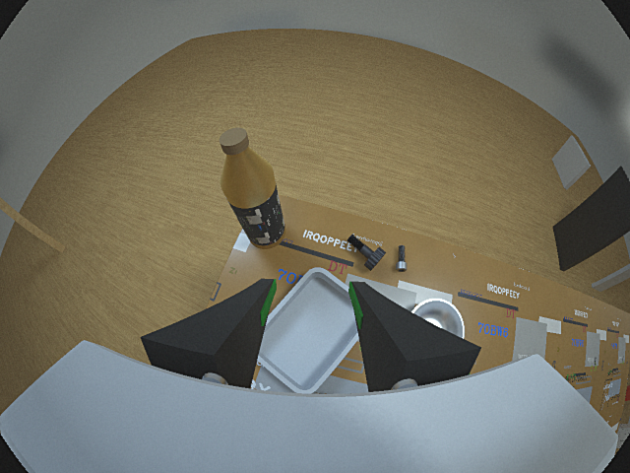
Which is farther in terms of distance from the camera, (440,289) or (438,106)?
(438,106)

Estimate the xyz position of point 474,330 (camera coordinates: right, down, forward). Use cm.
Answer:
(28.1, 16.5, 31.5)

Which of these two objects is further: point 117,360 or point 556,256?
point 556,256

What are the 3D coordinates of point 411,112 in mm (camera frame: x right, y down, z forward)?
(839, -1069, 1682)

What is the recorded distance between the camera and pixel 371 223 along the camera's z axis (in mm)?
408

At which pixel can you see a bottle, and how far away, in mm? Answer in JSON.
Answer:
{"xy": [251, 190], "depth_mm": 251}

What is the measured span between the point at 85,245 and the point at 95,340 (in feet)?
2.40

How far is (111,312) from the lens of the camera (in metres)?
0.92

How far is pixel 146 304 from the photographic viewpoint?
965 mm

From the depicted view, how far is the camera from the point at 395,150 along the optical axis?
56.79 inches

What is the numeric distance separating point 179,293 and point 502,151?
270.9 cm

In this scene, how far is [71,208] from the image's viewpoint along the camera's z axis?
126.8 cm

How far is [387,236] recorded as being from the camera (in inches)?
15.59

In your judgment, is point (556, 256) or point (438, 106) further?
point (438, 106)

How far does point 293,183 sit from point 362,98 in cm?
115.8

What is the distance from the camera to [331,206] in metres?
1.23

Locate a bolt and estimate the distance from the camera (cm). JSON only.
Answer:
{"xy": [367, 252], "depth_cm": 35.4}

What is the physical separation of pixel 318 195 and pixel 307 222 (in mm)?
874

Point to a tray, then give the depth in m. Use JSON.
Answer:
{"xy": [309, 331], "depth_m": 0.322}

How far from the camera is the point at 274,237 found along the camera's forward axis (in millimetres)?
361
